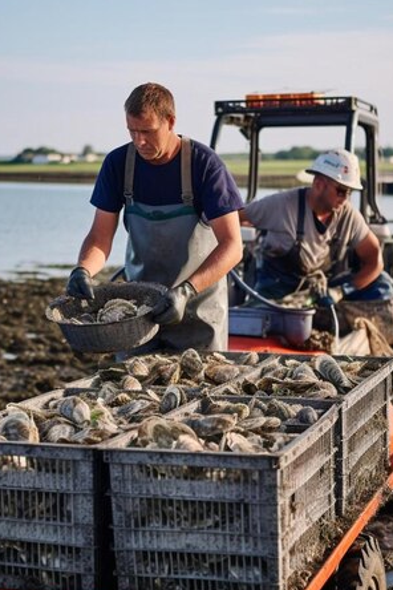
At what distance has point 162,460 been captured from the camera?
3463mm

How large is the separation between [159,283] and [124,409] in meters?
1.35

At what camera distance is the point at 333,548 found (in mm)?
3937

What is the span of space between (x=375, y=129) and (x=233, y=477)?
256 inches

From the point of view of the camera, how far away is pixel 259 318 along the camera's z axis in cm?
729

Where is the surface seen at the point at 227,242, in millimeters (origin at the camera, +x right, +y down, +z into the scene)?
(145, -244, 5367)

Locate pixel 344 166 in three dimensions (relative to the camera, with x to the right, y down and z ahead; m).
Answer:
(0.94, -0.81, 7.31)

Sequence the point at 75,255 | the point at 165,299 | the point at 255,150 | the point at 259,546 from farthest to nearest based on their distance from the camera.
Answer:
1. the point at 75,255
2. the point at 255,150
3. the point at 165,299
4. the point at 259,546

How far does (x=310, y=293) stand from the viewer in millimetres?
7867

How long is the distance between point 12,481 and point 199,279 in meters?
1.88

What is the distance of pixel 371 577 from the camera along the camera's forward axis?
4.29 m

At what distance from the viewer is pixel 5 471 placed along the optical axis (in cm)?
362

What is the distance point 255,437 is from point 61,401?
0.86m

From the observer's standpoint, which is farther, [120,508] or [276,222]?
[276,222]

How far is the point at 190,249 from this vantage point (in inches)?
223

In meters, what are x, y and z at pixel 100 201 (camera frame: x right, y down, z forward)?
(-0.47, -0.45, 5.59)

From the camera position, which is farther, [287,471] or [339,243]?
[339,243]

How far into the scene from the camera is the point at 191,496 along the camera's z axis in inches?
136

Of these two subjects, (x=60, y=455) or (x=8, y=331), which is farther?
(x=8, y=331)

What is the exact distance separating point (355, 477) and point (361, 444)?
0.19 m

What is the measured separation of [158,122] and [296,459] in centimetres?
204

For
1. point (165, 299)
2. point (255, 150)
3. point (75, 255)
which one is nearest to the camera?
point (165, 299)

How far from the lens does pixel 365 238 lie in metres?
7.87
